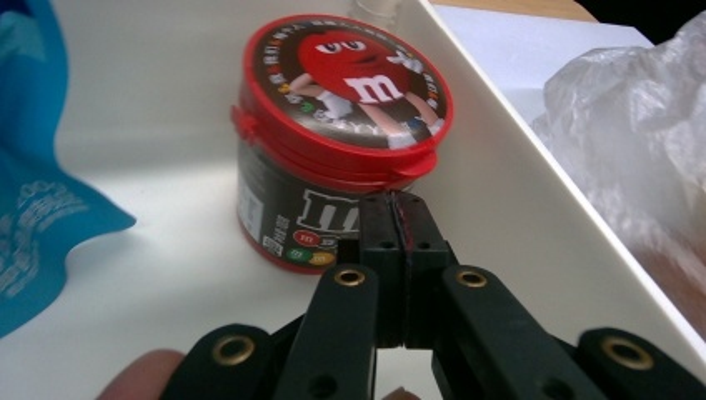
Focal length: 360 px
camera depth of the plastic bag at x=621, y=125	11.7 cm
the smooth red plastic lid width across	5.8 cm
